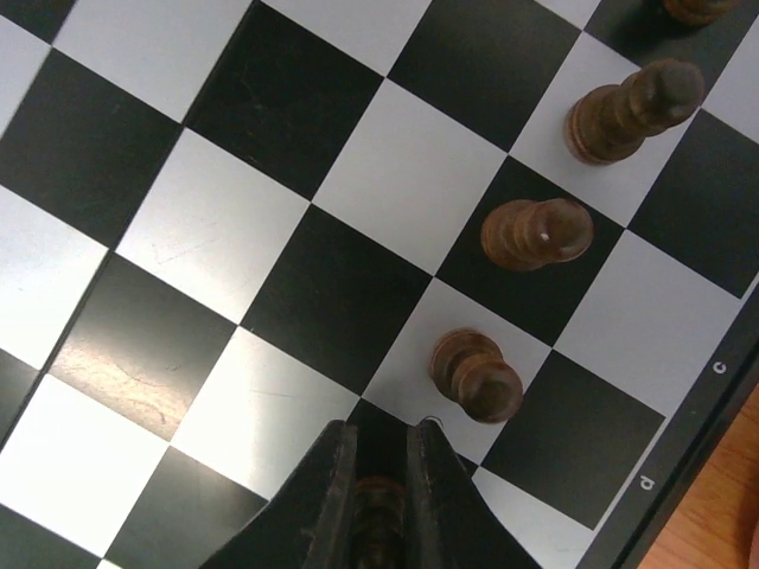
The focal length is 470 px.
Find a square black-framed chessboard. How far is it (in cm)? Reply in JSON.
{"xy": [249, 189], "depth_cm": 10.1}
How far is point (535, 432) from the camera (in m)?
0.106
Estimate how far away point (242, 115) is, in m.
0.100
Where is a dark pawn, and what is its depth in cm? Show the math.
Position in the image: (607, 125)
Edges: (571, 149), (697, 68)
Span in pixels = sqrt((697 - 571)^2 + (149 - 68)^2) = 150 px
True span: about 2.8 cm
Depth = focal length * true span / span in pixels = 470 * 2.8 / 150 = 8.8 cm
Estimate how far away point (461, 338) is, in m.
0.098
